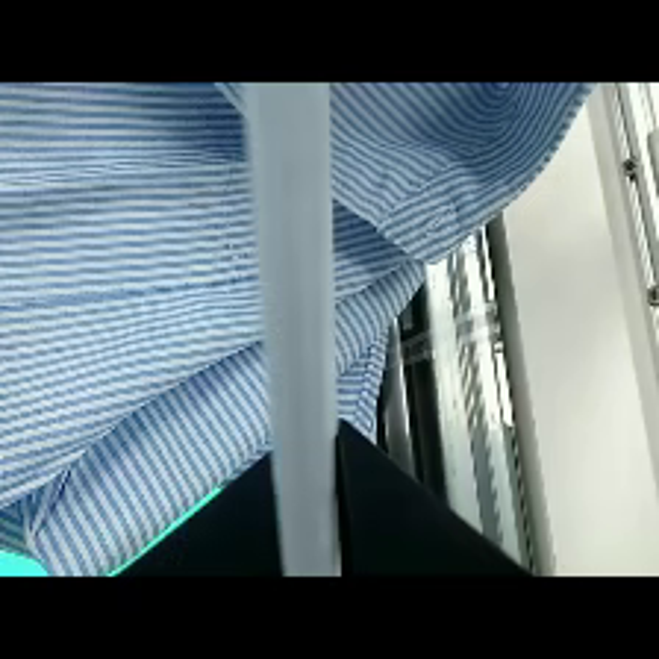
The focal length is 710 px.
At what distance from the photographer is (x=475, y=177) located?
10.02 inches

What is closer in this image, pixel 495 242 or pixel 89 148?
pixel 89 148

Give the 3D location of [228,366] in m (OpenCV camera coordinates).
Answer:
(-0.031, 0.010, 0.271)

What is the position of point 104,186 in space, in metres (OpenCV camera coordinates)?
(-0.072, -0.055, 0.250)

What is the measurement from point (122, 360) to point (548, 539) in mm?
207

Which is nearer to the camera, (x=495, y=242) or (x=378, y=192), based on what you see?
(x=378, y=192)

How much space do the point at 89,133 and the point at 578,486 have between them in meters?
0.26

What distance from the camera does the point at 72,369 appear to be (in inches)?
9.19

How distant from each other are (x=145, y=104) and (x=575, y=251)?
0.22m

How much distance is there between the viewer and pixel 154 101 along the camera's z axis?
260 mm

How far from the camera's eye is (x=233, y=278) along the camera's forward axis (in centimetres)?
26.8

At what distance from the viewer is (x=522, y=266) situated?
0.34 m

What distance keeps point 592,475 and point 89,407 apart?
0.756ft

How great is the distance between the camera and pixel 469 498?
1.042 feet

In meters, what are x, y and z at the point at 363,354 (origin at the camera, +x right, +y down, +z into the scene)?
(0.023, 0.006, 0.297)

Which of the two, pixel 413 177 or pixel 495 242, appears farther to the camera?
pixel 495 242

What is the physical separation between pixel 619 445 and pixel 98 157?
0.867 ft

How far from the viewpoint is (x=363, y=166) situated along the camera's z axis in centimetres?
24.8

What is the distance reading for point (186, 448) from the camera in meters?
0.26

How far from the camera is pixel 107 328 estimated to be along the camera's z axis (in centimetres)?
24.2

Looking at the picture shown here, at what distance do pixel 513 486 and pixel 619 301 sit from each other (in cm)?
11.0
